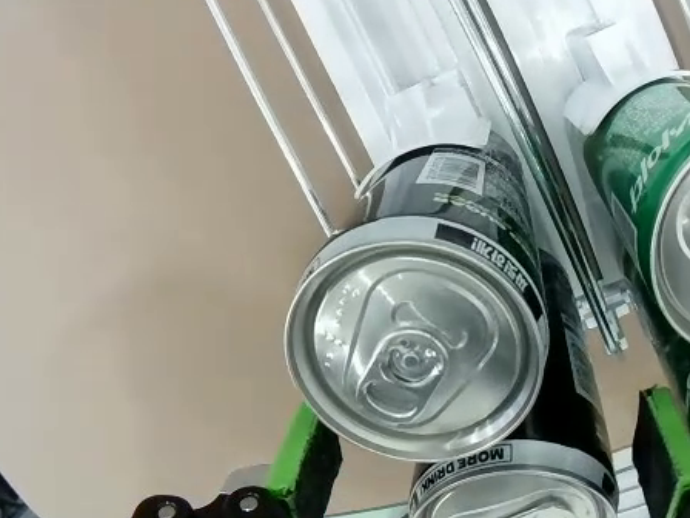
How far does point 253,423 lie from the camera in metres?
0.333

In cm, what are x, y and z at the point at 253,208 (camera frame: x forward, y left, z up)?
(27.4, 4.6, 2.5)

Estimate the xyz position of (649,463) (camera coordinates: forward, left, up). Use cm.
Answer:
(11.4, -7.2, -5.0)

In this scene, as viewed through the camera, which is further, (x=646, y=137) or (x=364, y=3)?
(x=364, y=3)

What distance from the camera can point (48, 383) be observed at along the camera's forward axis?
14.93 inches

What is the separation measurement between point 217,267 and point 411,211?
19.8 centimetres

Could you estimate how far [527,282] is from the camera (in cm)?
10.3

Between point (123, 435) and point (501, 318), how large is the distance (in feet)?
1.162

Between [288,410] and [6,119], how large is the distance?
249mm

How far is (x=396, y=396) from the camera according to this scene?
11.6cm

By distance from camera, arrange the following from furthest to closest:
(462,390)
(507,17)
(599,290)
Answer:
(599,290) > (507,17) > (462,390)

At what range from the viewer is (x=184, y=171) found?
0.907ft

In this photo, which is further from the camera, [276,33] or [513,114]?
[276,33]

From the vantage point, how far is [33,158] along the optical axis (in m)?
0.301

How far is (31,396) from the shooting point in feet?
1.295

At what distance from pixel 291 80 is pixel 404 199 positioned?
14.4 cm

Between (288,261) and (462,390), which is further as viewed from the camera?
(288,261)

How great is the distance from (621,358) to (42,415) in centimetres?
42.1

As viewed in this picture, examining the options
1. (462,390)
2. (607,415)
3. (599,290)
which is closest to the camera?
(462,390)

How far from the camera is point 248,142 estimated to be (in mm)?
261

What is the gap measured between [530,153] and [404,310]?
0.140m

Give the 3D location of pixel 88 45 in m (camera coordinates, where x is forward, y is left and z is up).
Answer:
(0.263, 0.140, 0.111)

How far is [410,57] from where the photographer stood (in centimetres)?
21.9
